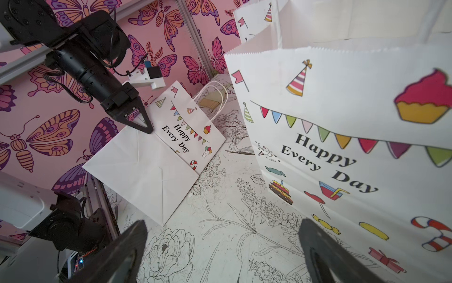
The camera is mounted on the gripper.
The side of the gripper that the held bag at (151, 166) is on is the left.
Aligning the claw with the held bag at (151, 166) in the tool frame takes 17.1 centimetres to the left and 13.6 centimetres down.
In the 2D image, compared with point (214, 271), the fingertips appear higher.
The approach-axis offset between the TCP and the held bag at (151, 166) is 24.6 centimetres.
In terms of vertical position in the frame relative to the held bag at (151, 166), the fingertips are further down.
